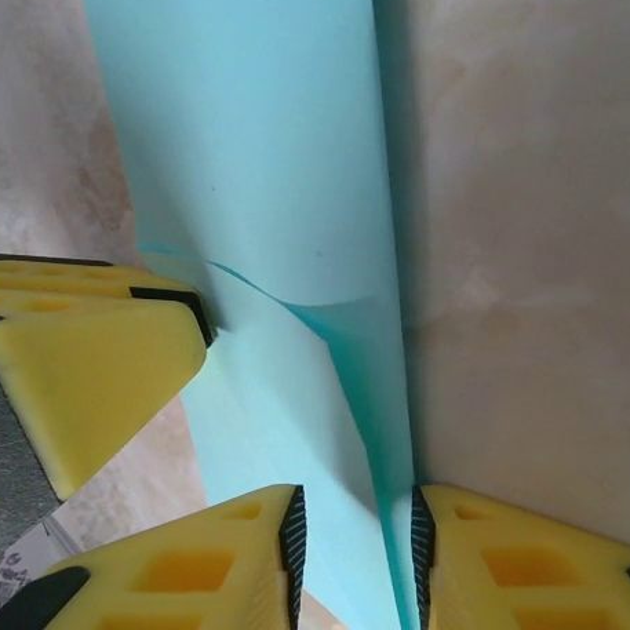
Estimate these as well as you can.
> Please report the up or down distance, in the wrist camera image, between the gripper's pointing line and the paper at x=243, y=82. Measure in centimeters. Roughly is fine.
7 up
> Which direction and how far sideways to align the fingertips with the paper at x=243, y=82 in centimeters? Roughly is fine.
2 to the left
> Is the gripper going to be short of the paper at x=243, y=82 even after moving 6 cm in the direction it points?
No
